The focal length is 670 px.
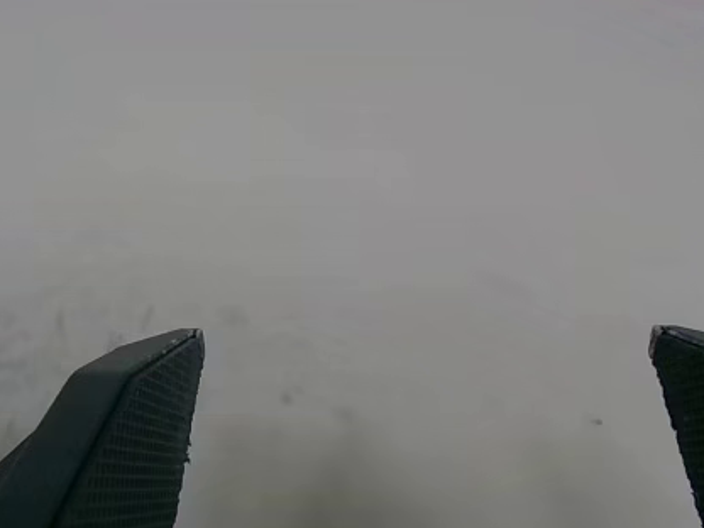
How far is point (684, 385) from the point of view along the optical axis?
94 millimetres

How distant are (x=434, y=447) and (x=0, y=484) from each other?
10.4 cm

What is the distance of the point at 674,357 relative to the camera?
0.097 meters

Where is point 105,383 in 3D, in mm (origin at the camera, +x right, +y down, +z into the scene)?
(-28, 14, 75)

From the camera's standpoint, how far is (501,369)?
0.170 metres

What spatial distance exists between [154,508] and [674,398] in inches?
2.91

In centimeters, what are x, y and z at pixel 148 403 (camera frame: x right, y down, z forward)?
(-2.4, 1.7, 8.0)

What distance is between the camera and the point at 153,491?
80 mm

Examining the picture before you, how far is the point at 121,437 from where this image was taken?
0.233 ft

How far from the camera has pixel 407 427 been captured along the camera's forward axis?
0.155m

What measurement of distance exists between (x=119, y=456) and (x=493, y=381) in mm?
114

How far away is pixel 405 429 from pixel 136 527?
0.088 metres

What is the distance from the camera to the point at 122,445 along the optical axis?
0.234ft

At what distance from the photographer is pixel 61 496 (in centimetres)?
6.0

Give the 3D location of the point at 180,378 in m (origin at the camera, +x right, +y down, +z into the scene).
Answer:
(-0.024, 0.016, 0.094)

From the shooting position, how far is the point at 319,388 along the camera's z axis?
163mm
